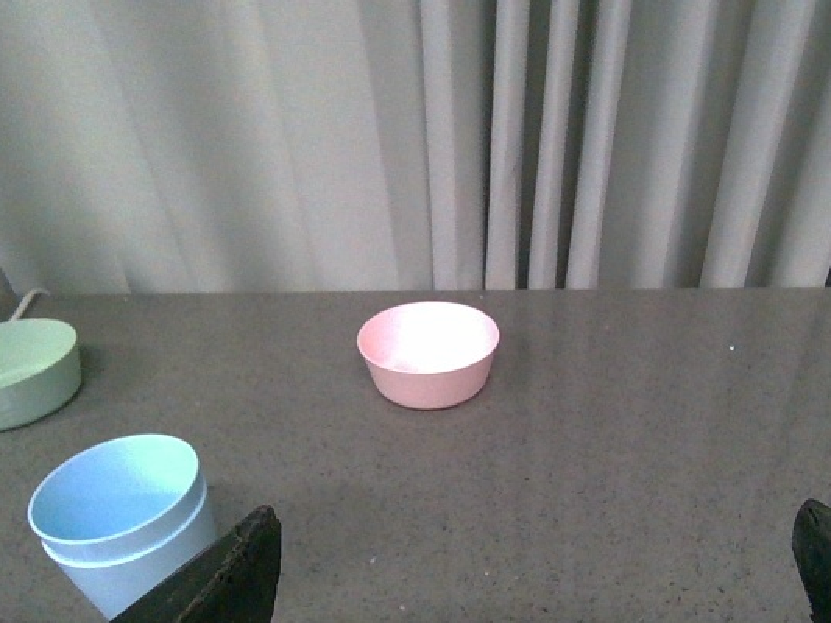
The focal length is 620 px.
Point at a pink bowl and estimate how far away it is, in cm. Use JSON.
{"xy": [429, 352], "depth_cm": 57.7}
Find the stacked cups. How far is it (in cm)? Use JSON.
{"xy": [117, 516], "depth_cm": 34.3}
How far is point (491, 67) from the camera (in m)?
0.58
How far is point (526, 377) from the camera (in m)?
0.55
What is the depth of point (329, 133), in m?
0.60
